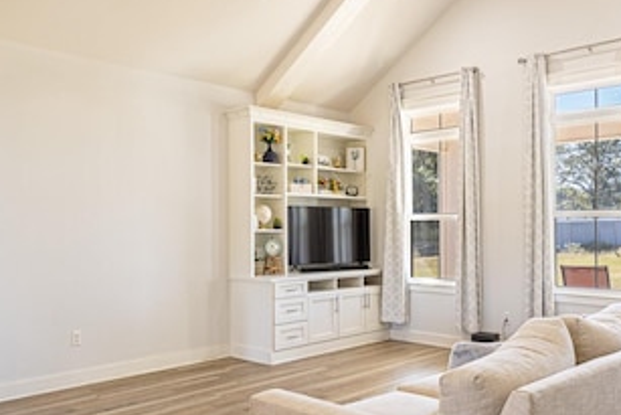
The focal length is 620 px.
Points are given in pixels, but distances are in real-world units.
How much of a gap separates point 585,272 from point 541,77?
1.87 metres

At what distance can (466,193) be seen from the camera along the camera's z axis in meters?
6.18

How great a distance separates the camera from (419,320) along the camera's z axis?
669 cm

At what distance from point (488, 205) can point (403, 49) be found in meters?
2.01

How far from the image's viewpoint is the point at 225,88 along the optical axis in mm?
6310

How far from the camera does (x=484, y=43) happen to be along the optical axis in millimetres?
6221

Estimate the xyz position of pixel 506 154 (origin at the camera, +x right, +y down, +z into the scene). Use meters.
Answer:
(1.95, -0.52, 6.02)

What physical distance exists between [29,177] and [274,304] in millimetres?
2320

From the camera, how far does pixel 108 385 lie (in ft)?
16.7

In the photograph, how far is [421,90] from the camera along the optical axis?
6.73m

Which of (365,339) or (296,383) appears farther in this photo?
(365,339)

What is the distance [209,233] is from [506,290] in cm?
298

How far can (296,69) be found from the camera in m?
6.13

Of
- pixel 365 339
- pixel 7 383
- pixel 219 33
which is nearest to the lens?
pixel 7 383

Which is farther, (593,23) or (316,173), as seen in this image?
(316,173)

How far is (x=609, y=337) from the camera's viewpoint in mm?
2485

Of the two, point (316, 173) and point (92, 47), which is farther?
point (316, 173)

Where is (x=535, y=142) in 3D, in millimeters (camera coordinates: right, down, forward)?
(2105, -602, 5687)

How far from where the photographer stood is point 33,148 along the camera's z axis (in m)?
4.95

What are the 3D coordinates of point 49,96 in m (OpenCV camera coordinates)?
(-2.08, -0.89, 5.08)

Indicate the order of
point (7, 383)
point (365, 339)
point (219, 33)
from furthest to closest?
point (365, 339) → point (219, 33) → point (7, 383)

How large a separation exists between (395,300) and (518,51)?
286 cm

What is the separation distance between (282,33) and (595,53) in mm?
2866
